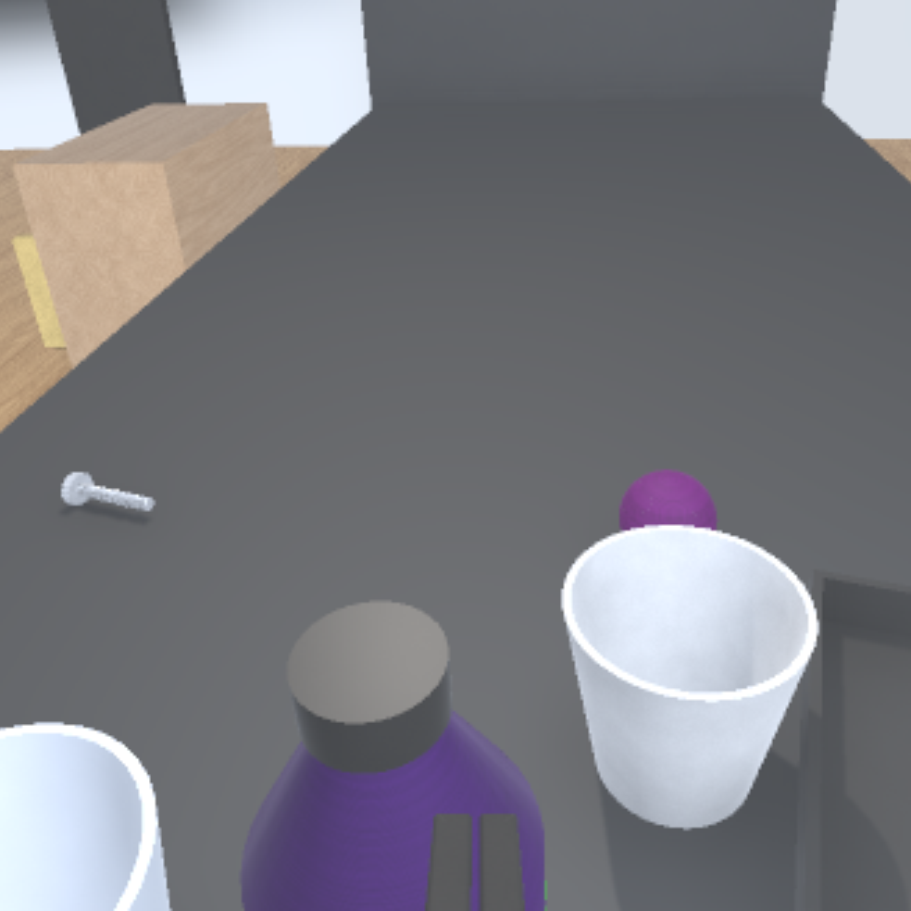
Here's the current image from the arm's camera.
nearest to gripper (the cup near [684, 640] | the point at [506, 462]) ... the cup near [684, 640]
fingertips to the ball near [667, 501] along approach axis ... 0.297 m
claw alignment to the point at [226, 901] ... left 0.087 m, then down 0.118 m
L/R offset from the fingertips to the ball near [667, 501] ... right 0.092 m
